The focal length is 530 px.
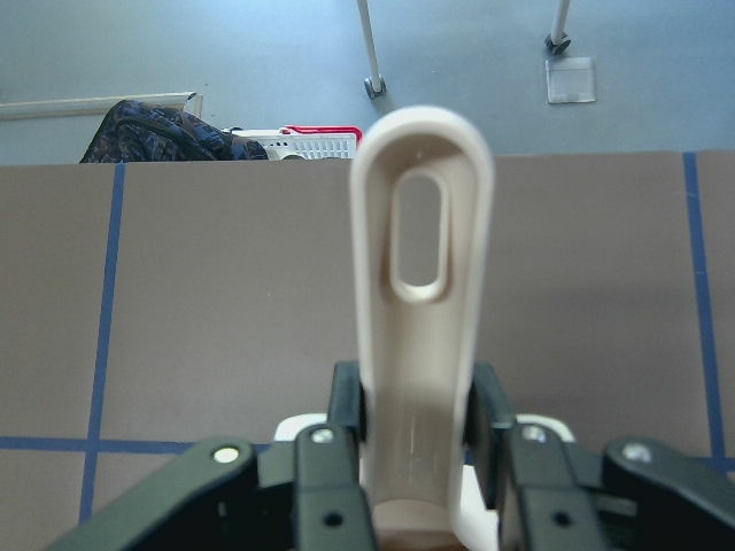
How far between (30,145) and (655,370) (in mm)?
1492

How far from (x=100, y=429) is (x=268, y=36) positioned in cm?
119.0

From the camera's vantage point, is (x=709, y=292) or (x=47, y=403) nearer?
(x=709, y=292)

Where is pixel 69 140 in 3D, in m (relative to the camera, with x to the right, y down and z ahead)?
(-0.763, -0.336, 1.334)

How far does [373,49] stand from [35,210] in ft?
2.917

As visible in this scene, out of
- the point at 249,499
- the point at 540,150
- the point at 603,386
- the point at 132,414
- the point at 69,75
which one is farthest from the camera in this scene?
the point at 69,75

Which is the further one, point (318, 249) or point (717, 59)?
point (717, 59)

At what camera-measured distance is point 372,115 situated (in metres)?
1.274

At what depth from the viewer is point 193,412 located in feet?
1.290

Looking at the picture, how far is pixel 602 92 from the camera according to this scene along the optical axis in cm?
123.7

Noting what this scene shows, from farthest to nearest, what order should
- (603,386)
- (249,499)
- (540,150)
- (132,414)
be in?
(540,150)
(132,414)
(603,386)
(249,499)

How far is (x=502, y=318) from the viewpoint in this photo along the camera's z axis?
0.387m

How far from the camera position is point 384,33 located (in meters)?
1.317

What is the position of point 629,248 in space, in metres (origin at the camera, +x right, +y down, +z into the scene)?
(0.188, -0.018, 0.388)

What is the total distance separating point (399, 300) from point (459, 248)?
2.2 centimetres

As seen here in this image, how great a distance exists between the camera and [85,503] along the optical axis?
0.386 metres

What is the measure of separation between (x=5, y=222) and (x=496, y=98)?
3.547 ft

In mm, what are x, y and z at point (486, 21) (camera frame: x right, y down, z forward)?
(279, -619, 1299)

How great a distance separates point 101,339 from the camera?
1.348 feet

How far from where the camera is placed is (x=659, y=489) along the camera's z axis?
9.4 cm

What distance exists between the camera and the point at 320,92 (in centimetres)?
129.8

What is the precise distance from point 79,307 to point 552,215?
0.372 meters

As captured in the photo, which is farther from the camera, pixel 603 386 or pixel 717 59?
pixel 717 59
